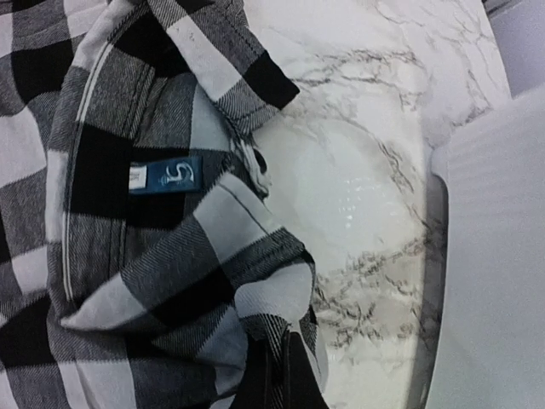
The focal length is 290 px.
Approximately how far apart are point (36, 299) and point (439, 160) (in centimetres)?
27.9

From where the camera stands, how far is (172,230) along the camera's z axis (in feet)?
0.424

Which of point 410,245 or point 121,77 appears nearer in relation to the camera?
point 121,77

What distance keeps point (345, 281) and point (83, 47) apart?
8.19 inches

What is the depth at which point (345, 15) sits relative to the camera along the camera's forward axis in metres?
0.187

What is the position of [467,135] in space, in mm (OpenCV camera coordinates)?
(130, -43, 156)

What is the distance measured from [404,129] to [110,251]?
0.665 feet

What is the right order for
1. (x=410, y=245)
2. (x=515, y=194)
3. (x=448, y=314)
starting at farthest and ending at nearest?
1. (x=410, y=245)
2. (x=448, y=314)
3. (x=515, y=194)

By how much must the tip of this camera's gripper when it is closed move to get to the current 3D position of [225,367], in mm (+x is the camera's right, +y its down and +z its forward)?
(-22, 35, 43)

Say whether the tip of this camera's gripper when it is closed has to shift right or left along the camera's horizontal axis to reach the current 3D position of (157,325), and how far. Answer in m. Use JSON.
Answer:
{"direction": "left", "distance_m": 0.054}

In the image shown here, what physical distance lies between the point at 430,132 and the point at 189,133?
176 millimetres

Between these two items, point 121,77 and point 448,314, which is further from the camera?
point 448,314

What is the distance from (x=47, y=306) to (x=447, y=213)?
0.905ft

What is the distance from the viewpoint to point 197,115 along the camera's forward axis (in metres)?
0.147

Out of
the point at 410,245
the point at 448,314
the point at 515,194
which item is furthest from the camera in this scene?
the point at 410,245

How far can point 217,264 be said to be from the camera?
0.443 feet

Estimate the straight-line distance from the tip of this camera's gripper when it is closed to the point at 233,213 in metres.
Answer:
0.065

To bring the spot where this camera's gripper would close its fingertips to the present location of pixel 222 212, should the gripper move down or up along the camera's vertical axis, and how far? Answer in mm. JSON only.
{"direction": "up", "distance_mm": 47}

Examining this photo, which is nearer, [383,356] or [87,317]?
[87,317]

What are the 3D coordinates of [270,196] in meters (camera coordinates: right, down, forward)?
(0.003, -0.003, 0.161)

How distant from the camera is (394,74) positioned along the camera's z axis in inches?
7.63

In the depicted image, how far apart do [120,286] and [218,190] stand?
0.215ft

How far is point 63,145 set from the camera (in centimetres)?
12.6

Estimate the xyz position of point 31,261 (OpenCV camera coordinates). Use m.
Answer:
(-0.130, 0.033, 0.126)

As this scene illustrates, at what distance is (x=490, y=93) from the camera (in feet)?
0.762

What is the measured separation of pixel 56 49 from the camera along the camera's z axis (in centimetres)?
13.3

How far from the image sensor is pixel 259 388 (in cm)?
6.2
